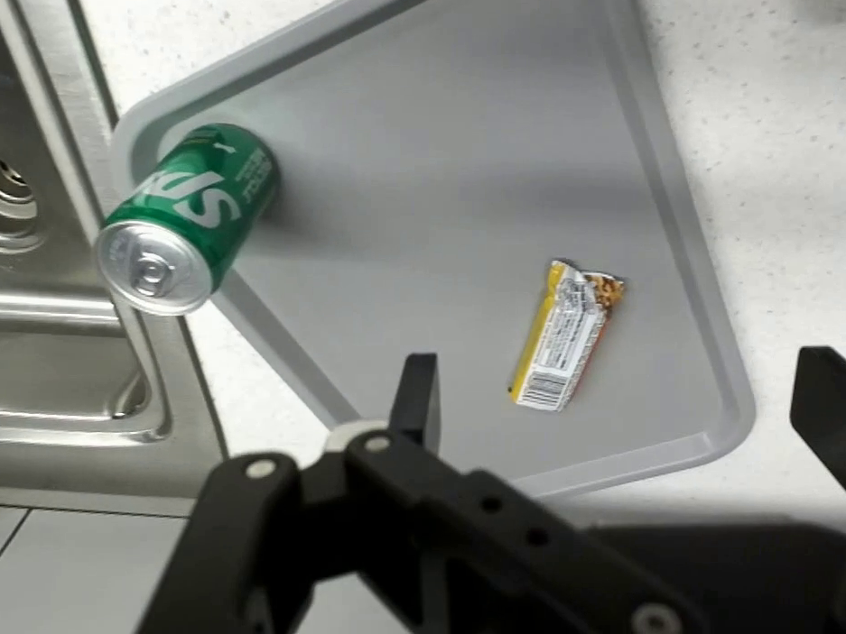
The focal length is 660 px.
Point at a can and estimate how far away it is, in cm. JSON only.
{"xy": [171, 238], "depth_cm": 29.5}
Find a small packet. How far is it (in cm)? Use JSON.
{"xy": [584, 292], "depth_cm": 41.7}
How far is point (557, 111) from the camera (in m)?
0.358
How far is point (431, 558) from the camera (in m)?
0.095
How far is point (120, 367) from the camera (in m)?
0.580
